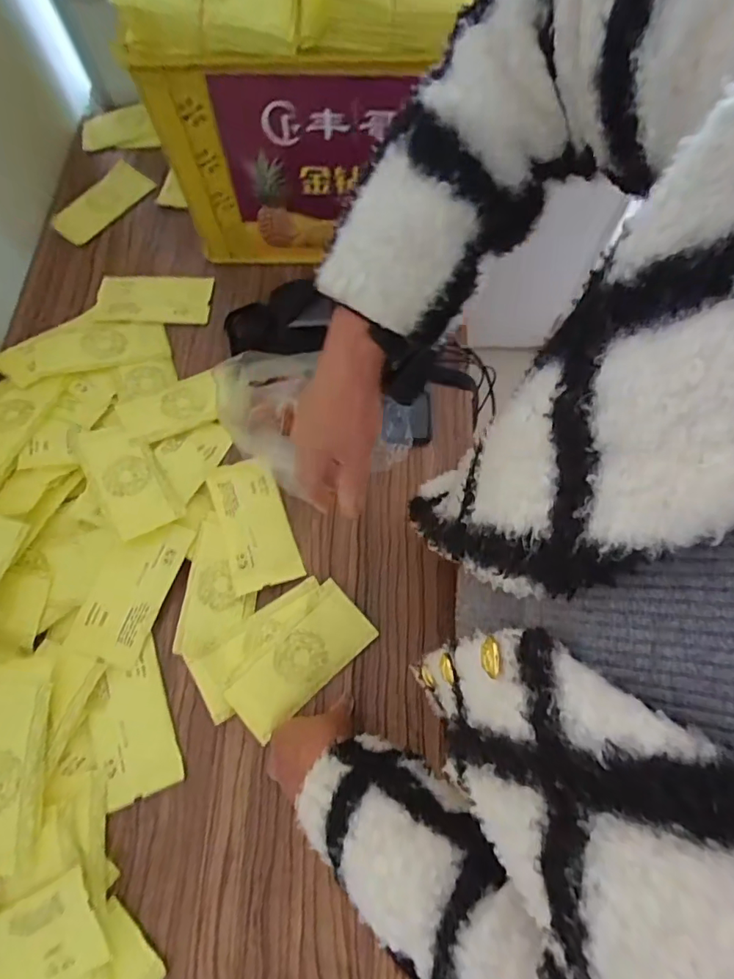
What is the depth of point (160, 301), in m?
0.790
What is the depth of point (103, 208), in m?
0.849
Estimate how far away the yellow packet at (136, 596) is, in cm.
60.0
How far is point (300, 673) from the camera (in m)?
0.572
